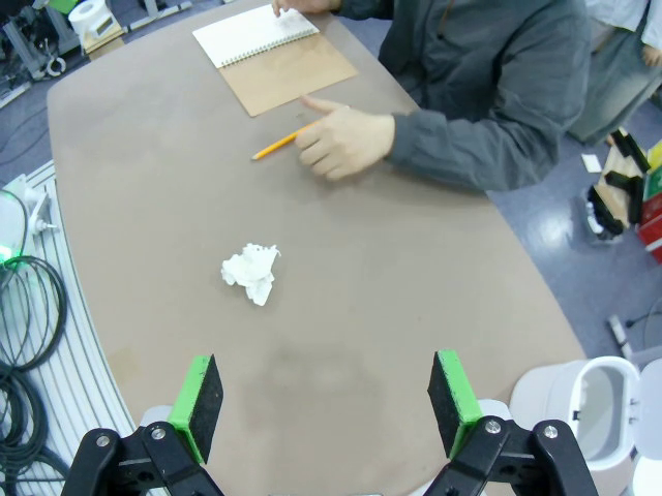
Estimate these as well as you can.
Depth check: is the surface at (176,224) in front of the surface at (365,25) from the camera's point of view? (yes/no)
Yes.

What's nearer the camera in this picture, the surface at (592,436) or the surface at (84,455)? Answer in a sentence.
Between the surface at (592,436) and the surface at (84,455), the one closer to the camera is the surface at (84,455).

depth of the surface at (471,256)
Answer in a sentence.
From the viewpoint of this photo, the surface at (471,256) is 50.9cm away.

